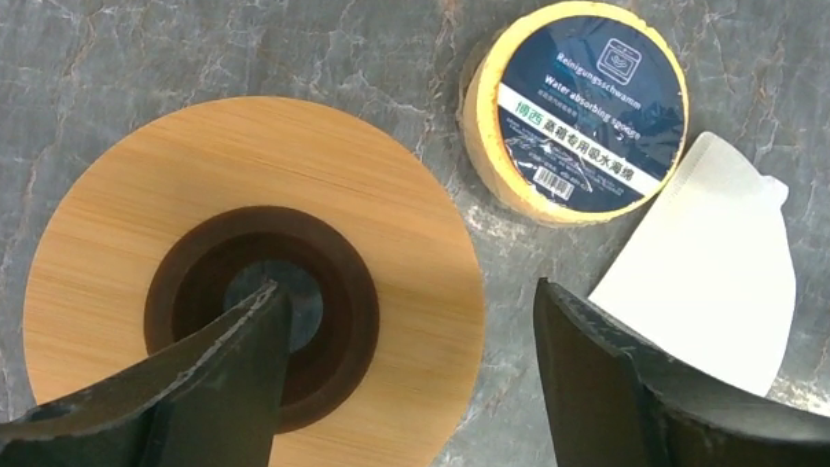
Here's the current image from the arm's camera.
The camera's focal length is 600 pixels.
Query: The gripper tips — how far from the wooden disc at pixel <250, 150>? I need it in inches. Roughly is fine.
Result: 2
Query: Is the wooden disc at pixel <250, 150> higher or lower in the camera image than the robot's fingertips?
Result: higher
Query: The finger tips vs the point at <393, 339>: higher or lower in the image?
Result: higher
